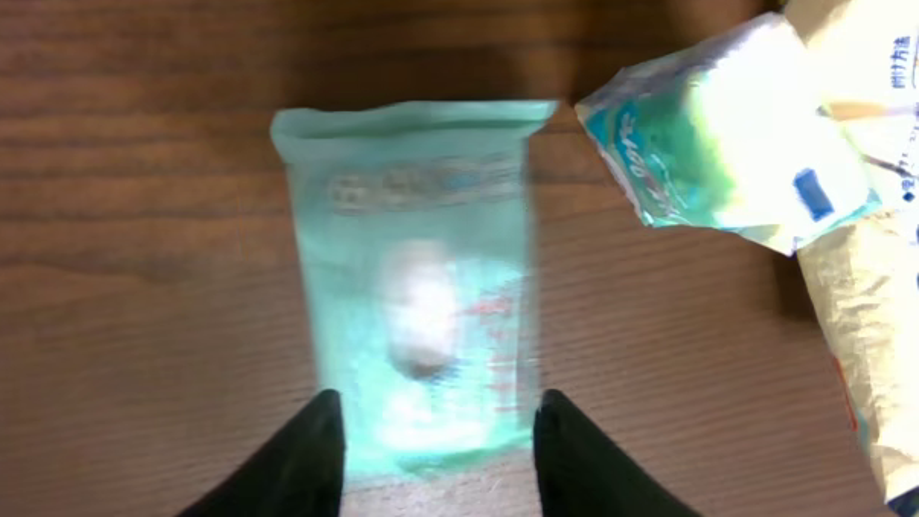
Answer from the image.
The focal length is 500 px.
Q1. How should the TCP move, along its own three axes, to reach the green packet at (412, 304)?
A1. Left: 7 mm; down: 23 mm; forward: 75 mm

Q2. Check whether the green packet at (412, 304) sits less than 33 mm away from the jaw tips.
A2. No

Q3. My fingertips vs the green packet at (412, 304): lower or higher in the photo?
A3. Lower

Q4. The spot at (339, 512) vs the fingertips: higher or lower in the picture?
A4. Lower

